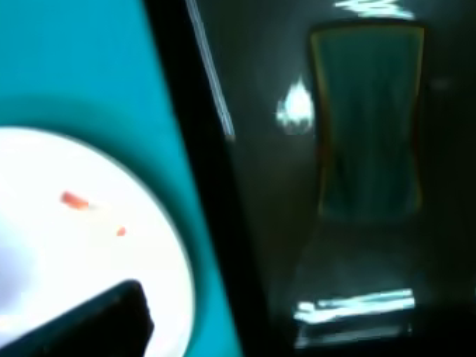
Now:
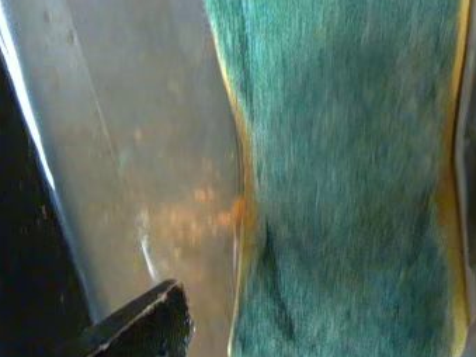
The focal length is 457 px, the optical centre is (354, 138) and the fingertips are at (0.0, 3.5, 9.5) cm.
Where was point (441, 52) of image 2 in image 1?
[410, 80]
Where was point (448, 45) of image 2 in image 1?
[413, 77]
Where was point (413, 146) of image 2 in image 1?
[400, 119]
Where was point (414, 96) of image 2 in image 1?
[400, 97]
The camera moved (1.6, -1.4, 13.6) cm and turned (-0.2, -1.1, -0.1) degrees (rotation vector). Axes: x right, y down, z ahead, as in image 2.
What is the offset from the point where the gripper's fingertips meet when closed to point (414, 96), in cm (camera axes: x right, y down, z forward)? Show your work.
Match in image 1: (400, 97)
Lens distortion: small
Corrected for the turn = (400, 97) rotated by (0.2, 1.1, 0.1) degrees = (409, 95)
Parallax in x = 409 - 414 = -5 px, too small to triangulate
Depth ≈ 8.5 cm
Right of the camera = (x - centre x) · depth / focal length = (414 - 354) · 8.5 / 457 = 1.1 cm
Down from the camera = (y - centre y) · depth / focal length = (96 - 138) · 8.5 / 457 = -0.8 cm
From the fingertips = (right, down, depth) - fingertips = (1.1, -0.8, 8.5) - (0.0, 3.5, 9.5) = (1.1, -4.3, -1.0) cm
Between the fingers? no
